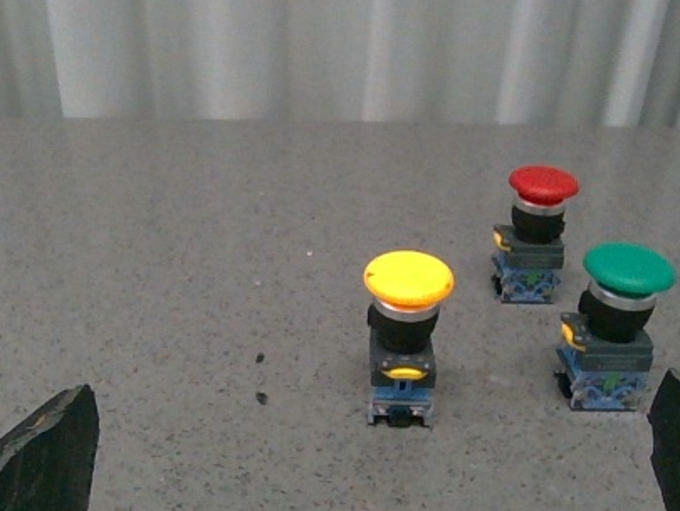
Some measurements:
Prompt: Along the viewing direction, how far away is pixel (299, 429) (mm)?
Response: 309 millimetres

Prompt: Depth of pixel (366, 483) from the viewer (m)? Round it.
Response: 0.28 metres

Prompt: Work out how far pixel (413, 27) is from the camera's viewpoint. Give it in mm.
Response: 672 millimetres

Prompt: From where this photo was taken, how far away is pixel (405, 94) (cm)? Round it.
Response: 70 centimetres

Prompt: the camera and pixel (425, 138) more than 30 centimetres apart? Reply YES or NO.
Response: YES

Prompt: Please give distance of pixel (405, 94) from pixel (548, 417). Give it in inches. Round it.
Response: 18 inches

